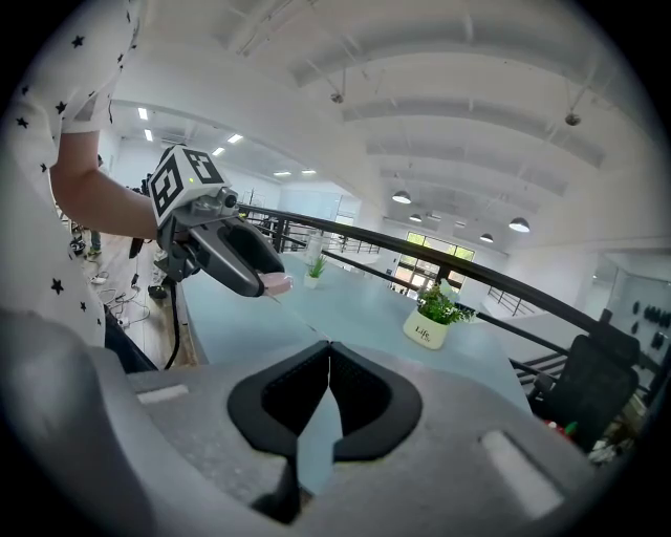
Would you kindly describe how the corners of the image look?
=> The corners are black, as in a round fisheye view.
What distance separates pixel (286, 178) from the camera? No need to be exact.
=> 607 cm
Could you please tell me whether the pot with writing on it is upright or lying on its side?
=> Upright
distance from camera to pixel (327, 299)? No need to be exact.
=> 53 cm
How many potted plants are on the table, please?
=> Two potted plants
